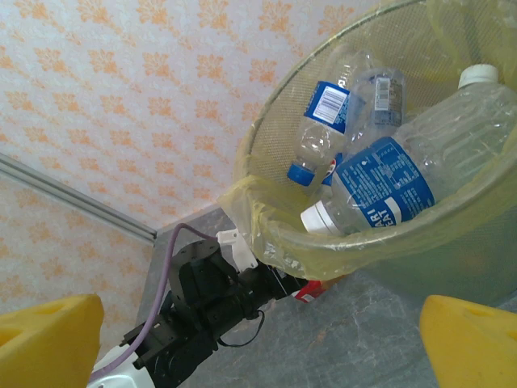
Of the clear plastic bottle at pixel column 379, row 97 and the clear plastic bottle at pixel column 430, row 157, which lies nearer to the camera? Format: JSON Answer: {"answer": "clear plastic bottle at pixel column 430, row 157"}
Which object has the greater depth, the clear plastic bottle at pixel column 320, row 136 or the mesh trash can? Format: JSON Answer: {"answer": "clear plastic bottle"}
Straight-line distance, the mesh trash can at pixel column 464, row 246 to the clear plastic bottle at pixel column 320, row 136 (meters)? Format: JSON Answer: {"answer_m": 0.170}
